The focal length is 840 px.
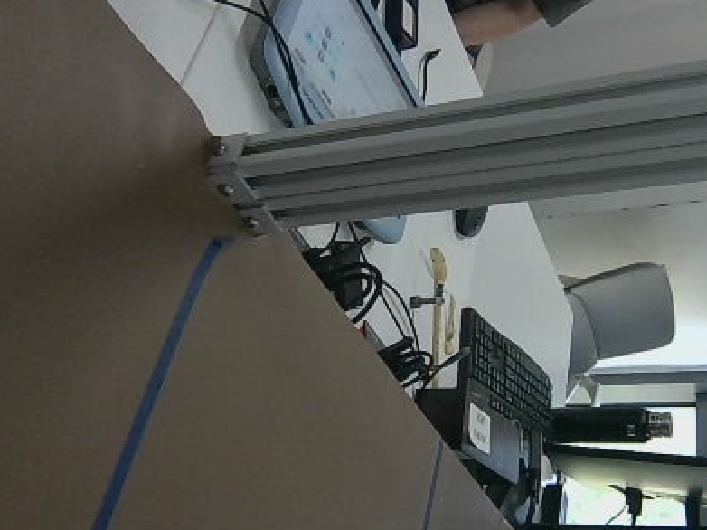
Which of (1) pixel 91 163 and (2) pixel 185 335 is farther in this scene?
(2) pixel 185 335

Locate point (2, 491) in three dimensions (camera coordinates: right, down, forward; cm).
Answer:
(-16.1, 10.4, 39.5)

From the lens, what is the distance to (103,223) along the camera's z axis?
1.530 feet

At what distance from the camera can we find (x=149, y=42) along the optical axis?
0.675 meters

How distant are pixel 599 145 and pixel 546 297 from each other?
122.8cm

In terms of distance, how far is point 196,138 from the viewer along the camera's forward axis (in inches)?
21.17

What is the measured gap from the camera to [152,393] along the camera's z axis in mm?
487

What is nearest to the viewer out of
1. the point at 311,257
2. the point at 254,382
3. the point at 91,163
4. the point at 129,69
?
the point at 91,163

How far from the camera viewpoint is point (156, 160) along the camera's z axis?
1.662ft

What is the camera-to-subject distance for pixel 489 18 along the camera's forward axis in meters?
1.626

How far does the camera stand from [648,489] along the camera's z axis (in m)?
1.181

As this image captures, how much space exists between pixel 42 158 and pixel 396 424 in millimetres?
431

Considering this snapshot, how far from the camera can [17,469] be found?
0.403 meters

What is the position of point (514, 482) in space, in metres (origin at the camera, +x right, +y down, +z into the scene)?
(0.227, 0.307, 1.164)

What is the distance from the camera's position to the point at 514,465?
46.38 inches

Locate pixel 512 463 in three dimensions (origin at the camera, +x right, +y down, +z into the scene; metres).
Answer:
(0.226, 0.283, 1.170)

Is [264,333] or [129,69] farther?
[264,333]

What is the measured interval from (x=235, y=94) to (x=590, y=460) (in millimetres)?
647

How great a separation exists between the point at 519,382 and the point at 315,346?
0.799 metres

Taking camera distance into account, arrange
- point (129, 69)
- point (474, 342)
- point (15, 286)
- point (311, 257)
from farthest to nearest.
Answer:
point (474, 342) → point (311, 257) → point (129, 69) → point (15, 286)

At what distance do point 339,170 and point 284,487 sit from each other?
0.233 m

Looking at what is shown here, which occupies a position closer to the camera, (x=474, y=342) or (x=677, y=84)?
(x=677, y=84)

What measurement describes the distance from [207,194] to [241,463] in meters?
0.176
